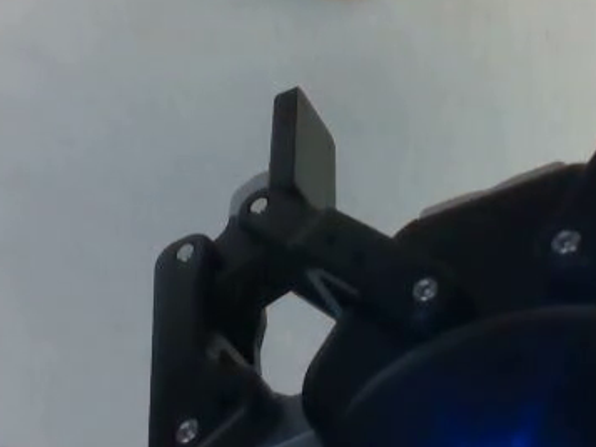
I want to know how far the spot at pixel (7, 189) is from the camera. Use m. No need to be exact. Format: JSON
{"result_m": 0.56}
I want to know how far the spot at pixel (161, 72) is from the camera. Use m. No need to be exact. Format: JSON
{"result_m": 0.50}
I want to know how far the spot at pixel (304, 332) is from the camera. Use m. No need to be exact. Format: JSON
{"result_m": 0.62}
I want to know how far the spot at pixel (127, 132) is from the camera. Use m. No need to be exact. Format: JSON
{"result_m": 0.53}
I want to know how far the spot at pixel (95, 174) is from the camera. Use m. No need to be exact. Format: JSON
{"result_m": 0.55}
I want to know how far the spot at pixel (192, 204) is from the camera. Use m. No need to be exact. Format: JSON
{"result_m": 0.56}
